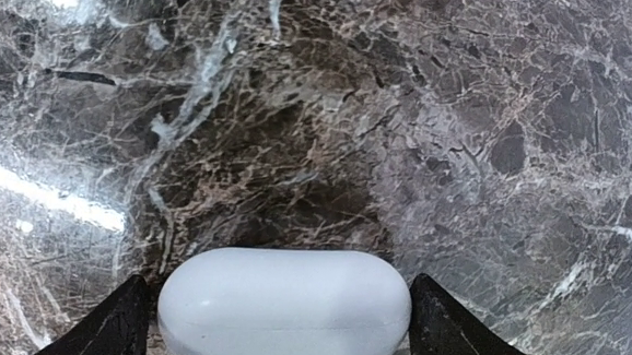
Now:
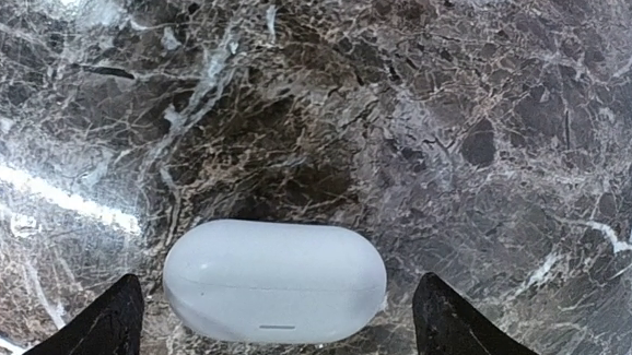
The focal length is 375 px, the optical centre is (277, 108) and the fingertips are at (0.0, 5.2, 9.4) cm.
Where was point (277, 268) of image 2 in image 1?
[290, 305]
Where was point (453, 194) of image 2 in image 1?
[480, 207]
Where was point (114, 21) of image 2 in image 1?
[91, 18]
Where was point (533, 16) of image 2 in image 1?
[562, 8]
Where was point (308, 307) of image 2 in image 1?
[325, 346]
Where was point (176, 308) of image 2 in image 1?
[173, 347]
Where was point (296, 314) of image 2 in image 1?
[311, 353]
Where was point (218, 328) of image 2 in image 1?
out of view
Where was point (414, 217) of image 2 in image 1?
[439, 234]
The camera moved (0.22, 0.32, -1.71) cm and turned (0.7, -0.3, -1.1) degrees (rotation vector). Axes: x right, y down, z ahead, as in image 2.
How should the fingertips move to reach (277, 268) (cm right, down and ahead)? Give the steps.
Match in image 1: (290, 305)
Lens distortion: too large to triangulate
Depth: about 9.5 cm
Right of the camera: about 0.0 cm
Down from the camera: about 4.3 cm
Offset = (right, down, depth) - fingertips = (0.0, 4.3, 9.5) - (0.0, 5.2, 9.4) = (0.0, -0.9, 0.1) cm
Between the fingers? maybe
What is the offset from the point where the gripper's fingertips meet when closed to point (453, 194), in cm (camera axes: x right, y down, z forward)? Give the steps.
Match in image 1: (480, 207)
Lens distortion: too large to triangulate
Depth: about 12.1 cm
Right of the camera: about 6.3 cm
Down from the camera: about 3.1 cm
Offset = (right, down, depth) - fingertips = (6.3, 3.1, 12.1) - (0.0, 5.2, 9.4) = (6.3, -2.1, 2.7) cm
Between the fingers? no
